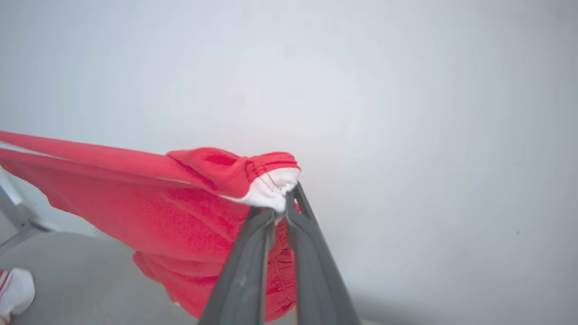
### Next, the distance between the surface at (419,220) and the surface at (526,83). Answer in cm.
Looks like 23.7 cm.

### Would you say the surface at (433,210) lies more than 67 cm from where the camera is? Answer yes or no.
No.

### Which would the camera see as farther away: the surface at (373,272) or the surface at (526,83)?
The more distant is the surface at (373,272).

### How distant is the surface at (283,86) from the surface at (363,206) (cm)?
I'd say 23.2 cm.

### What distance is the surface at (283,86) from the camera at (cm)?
32.9 cm.

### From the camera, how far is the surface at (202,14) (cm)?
Around 32.0 cm.

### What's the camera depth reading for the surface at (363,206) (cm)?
The depth is 37.1 cm.

